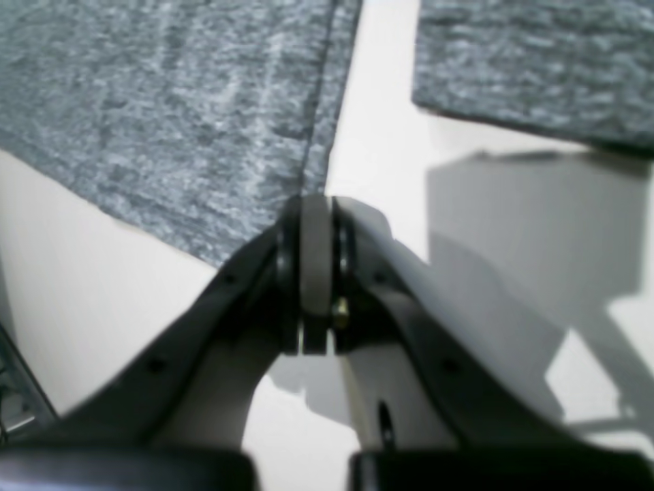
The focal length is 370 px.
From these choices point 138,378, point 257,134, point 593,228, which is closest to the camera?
point 138,378

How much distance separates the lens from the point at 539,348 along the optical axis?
98mm

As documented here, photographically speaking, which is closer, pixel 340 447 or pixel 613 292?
pixel 613 292

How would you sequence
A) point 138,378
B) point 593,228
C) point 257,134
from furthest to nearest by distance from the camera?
point 257,134, point 593,228, point 138,378

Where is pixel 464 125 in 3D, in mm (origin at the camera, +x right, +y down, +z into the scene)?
(35, -30, 95)

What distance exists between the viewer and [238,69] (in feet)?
0.435

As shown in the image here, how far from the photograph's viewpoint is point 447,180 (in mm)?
101

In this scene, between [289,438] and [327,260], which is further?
[289,438]

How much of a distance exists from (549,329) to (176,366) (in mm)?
89

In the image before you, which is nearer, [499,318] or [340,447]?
[499,318]

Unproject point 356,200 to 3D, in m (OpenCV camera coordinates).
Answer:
(0.009, -0.014, 0.118)

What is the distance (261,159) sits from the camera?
135 mm

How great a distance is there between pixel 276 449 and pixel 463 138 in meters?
0.151

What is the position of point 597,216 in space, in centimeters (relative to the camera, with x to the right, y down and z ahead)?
(6.1, -0.6, 8.5)

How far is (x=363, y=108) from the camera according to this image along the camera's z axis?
0.109 m

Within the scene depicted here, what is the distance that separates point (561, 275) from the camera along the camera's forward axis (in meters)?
0.092

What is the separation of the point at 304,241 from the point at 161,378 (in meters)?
0.049

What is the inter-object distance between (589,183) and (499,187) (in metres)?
0.018

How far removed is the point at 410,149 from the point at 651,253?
5.9 cm

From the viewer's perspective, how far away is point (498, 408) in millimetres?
57

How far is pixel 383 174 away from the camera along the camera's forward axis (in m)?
0.111

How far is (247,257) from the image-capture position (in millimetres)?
94
